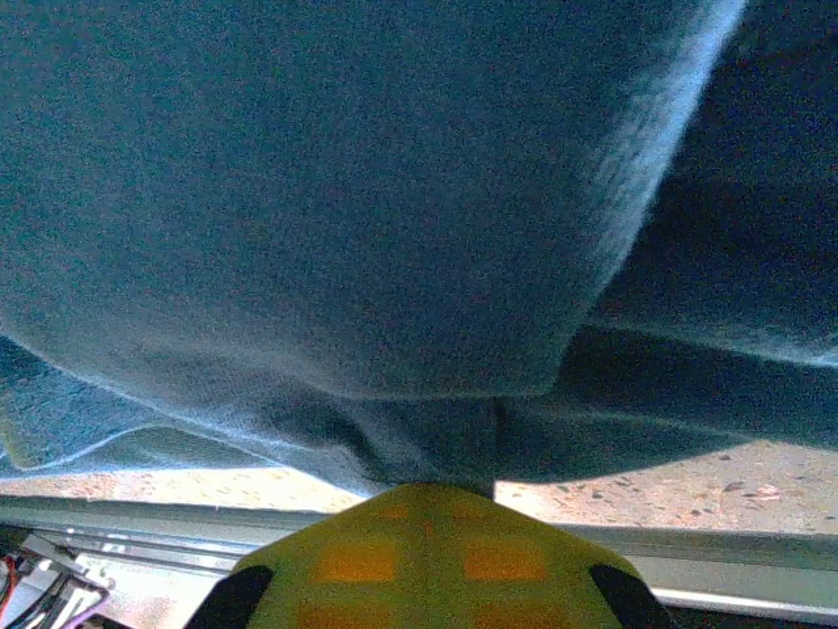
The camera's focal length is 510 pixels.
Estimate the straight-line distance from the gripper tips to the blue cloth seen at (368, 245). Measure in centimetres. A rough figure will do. About 6 centimetres.
